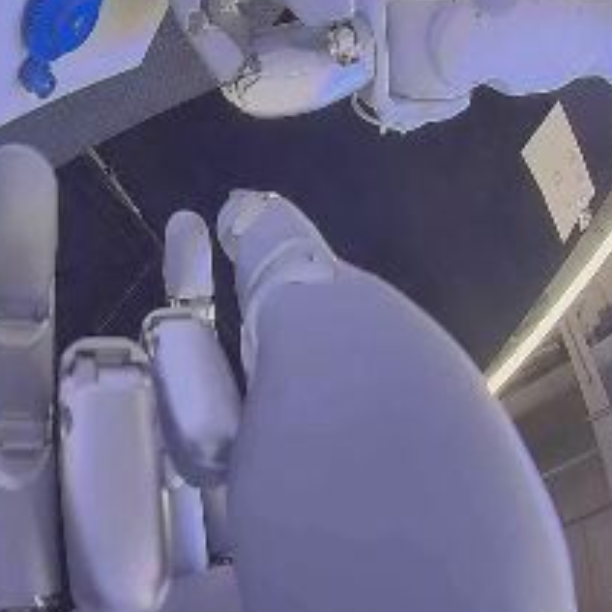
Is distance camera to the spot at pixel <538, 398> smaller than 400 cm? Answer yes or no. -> yes
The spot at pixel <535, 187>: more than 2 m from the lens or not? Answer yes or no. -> no
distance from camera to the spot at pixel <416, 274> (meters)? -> 1.108 m
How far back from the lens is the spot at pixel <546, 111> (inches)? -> 39.0 in
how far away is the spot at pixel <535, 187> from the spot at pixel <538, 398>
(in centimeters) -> 181.7 cm
